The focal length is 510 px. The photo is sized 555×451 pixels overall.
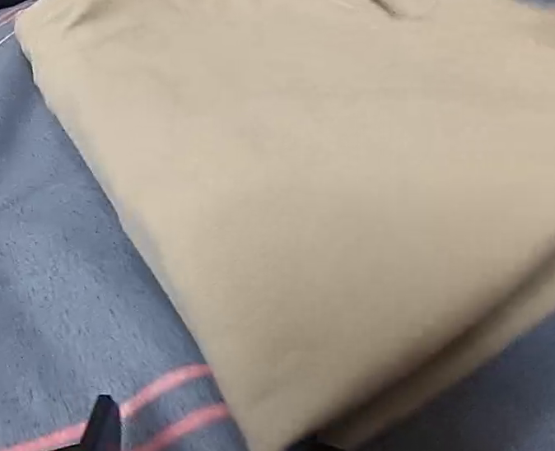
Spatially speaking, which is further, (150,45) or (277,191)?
(150,45)

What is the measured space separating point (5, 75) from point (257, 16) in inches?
5.81

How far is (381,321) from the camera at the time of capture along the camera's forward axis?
4.52 inches

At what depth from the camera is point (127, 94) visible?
19.5cm

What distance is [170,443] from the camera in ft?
0.388

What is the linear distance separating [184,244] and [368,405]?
0.207ft

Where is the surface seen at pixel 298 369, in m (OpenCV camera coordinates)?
(0.005, 0.031, 0.109)

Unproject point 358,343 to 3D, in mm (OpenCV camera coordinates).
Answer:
(19, 26, 112)

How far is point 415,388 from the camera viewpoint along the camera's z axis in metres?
0.128

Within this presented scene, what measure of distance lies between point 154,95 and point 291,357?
12.7 cm

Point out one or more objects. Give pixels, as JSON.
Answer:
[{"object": "beige garment", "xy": [331, 157]}]

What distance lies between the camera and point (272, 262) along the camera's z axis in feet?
0.406

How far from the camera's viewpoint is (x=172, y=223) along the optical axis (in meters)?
0.137

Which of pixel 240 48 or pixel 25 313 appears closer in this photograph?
pixel 25 313

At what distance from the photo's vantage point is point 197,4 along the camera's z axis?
11.19 inches

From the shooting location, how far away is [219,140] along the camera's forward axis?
0.167 metres

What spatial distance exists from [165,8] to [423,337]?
0.782ft

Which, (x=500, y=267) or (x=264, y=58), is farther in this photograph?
(x=264, y=58)
